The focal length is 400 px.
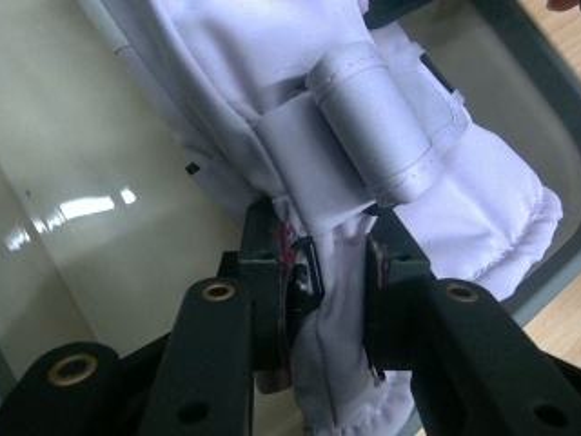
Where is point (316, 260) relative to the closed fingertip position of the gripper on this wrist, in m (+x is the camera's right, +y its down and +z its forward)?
(-0.001, 0.002, -0.026)

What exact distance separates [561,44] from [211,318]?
1.111 feet

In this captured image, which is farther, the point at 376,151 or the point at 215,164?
the point at 215,164

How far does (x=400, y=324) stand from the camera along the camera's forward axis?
0.259 ft

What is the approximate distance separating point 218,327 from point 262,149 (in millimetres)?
40

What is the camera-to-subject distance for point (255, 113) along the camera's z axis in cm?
8.7

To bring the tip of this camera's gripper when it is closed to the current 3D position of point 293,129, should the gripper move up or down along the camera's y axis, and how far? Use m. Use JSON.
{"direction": "up", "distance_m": 0.026}

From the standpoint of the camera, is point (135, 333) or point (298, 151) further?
point (135, 333)

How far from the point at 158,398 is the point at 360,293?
0.050 m

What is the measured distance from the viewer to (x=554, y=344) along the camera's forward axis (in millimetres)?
214

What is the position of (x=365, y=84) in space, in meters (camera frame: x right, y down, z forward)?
(0.014, -0.025, 0.074)

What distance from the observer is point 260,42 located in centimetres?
8.3

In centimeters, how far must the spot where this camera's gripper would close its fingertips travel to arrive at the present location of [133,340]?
9.0

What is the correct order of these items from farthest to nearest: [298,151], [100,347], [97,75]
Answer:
[97,75] > [298,151] > [100,347]

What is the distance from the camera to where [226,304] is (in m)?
0.068

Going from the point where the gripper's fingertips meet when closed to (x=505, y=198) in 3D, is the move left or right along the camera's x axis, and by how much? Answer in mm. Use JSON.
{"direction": "right", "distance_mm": 55}

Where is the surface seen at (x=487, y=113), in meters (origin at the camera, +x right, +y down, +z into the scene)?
(0.080, -0.043, 0.162)

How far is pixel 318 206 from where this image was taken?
85 millimetres

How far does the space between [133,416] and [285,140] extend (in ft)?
0.185

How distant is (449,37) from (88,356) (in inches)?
6.72

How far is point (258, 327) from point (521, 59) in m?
0.141

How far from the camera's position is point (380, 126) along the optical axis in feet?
0.245

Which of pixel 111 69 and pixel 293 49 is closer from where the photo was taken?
pixel 293 49

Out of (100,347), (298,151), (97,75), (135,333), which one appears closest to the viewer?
(100,347)

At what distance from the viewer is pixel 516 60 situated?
149 millimetres

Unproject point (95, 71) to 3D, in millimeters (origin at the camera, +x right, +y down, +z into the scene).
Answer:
(-92, -68, 181)

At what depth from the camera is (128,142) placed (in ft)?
0.578
